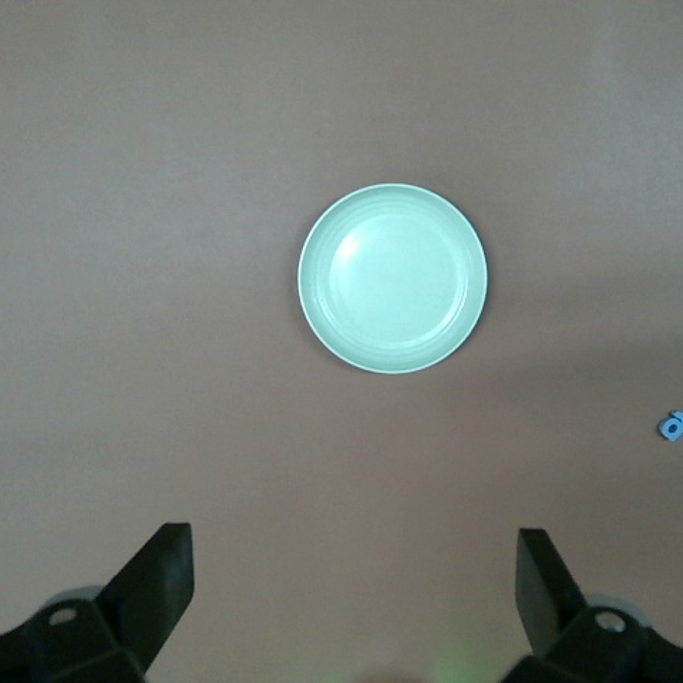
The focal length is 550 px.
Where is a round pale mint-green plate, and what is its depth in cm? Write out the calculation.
Position in the image: (393, 263)
Edge pixels: (392, 184), (392, 373)
Size in pixels = 373 − 184 = 189 px
Real size ≈ 19.9 cm
Depth = focal length × real size ÷ size in pixels = 550 × 19.9 ÷ 189 = 57.9 cm
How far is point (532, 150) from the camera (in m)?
0.583
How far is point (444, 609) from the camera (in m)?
0.682
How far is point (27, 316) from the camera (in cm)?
61.2
